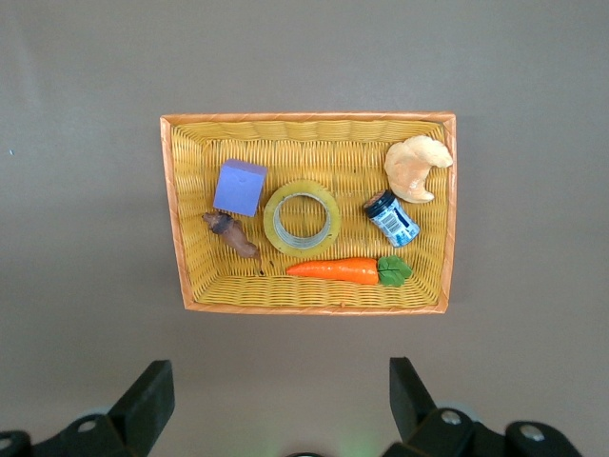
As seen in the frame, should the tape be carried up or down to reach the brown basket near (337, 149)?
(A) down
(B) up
B
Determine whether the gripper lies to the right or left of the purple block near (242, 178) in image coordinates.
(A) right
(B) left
A
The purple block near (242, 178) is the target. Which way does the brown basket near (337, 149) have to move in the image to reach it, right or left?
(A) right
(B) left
B
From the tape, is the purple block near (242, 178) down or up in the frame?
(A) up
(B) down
A
